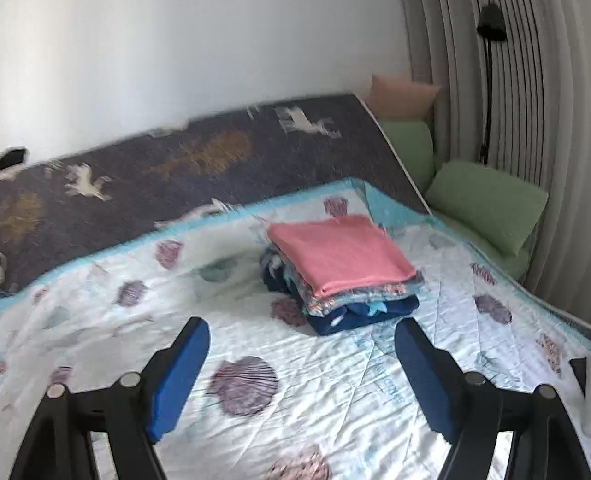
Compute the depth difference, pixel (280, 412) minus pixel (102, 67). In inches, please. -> -18.4 inches
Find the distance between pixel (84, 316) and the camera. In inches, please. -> 22.1 inches
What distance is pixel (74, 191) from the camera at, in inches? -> 31.7 inches
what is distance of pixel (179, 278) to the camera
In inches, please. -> 26.2 inches
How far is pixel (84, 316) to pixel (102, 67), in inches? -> 36.7 inches
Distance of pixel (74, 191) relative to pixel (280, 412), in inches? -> 40.2 inches
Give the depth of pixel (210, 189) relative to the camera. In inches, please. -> 34.8 inches
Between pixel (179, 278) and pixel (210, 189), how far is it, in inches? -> 13.4 inches
